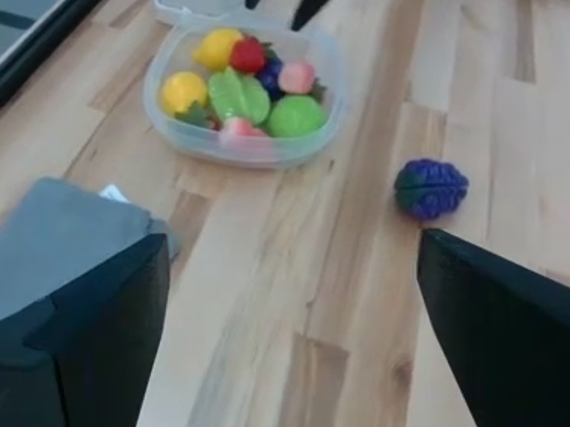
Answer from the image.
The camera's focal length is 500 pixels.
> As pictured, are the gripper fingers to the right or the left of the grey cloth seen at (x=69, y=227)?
Right.
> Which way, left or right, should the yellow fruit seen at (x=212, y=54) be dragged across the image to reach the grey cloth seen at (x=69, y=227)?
Left.
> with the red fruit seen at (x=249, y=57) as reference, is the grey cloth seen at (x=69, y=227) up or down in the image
Down.
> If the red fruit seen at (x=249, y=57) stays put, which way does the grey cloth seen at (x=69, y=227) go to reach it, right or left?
Right.
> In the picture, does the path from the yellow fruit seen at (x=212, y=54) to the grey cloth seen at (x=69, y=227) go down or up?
Down.
